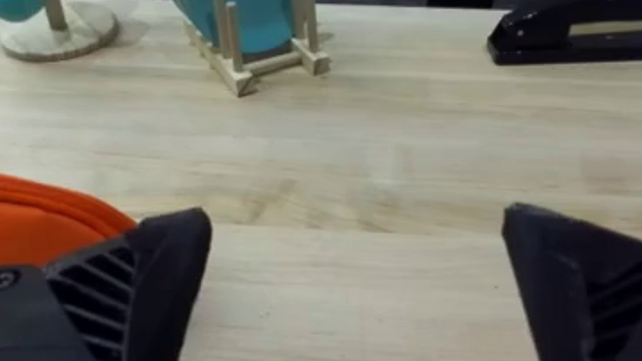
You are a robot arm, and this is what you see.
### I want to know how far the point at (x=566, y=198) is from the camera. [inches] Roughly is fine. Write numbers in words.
sixteen inches

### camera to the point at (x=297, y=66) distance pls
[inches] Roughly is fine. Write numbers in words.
twenty-two inches

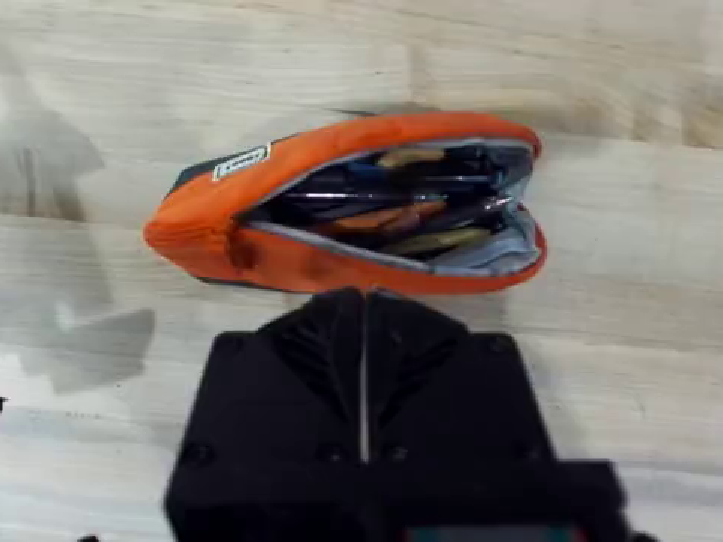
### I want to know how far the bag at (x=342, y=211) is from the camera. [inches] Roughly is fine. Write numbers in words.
thirteen inches

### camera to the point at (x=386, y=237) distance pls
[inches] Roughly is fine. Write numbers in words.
thirteen inches

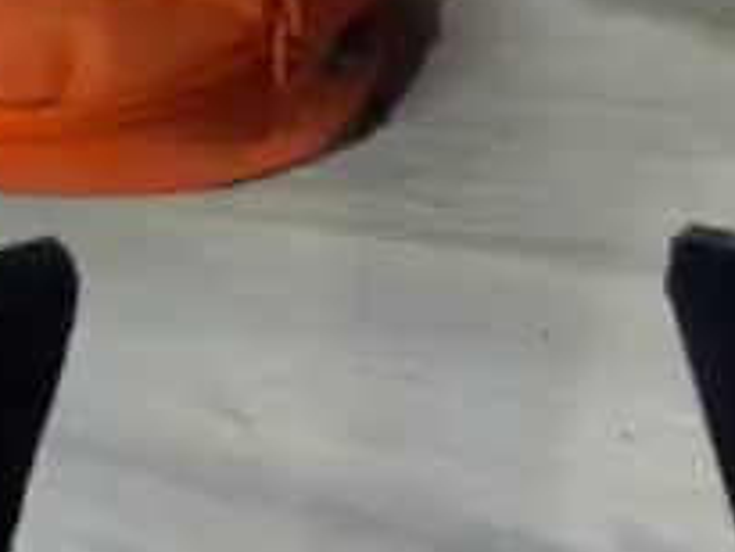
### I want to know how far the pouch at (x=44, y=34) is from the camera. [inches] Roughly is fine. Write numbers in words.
eleven inches

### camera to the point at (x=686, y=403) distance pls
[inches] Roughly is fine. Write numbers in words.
thirteen inches

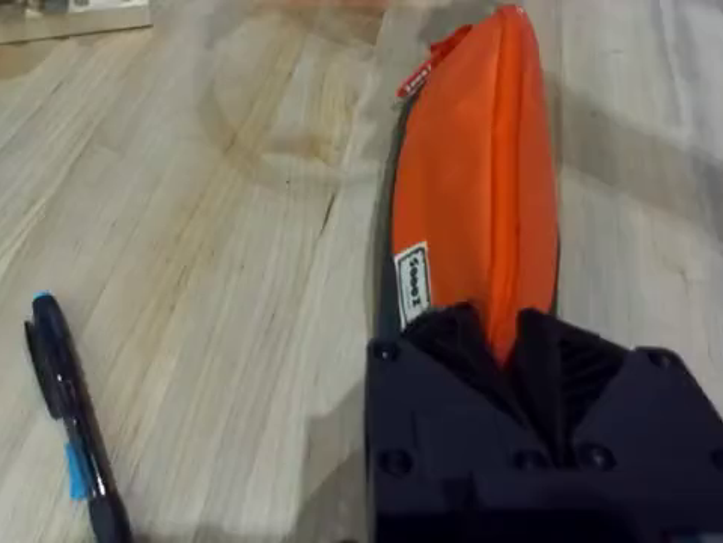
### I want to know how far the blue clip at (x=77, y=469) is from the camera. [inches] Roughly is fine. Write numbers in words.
eight inches

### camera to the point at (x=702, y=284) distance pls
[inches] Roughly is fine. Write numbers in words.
thirteen inches

